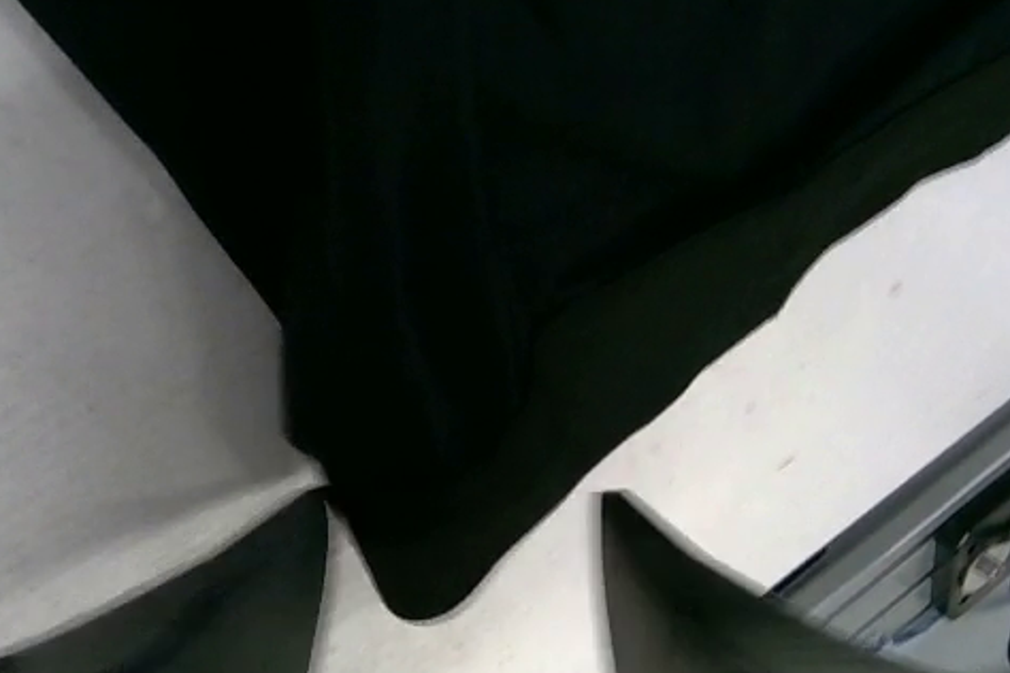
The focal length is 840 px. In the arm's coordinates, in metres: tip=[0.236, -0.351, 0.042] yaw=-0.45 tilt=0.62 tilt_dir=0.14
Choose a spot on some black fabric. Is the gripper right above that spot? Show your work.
Black fabric: pixel (520, 143)
Where the gripper would land: (436, 470)
Gap right in the picture ≈ 0.024 m
Gap up in the picture ≈ 0.055 m
Picture right, in the arm's axes = (cos(yaw), sin(yaw)) = (cos(-0.45), sin(-0.45)) = (0.900, -0.435)
Picture up, in the arm's axes = (-sin(yaw), cos(yaw)) = (0.435, 0.900)
Move = gap right · picture right + gap up · picture up = 0.024 · (0.900, -0.435) + 0.055 · (0.435, 0.900) = (0.046, 0.039) m
Goal = tip + move = (0.236, -0.351) + (0.046, 0.039) = (0.282, -0.312) m
Length of the move = √(0.046² + 0.039²) = 0.060 m
Lined up (within 0.02 m)? 0.060 ≥ 0.02, so no
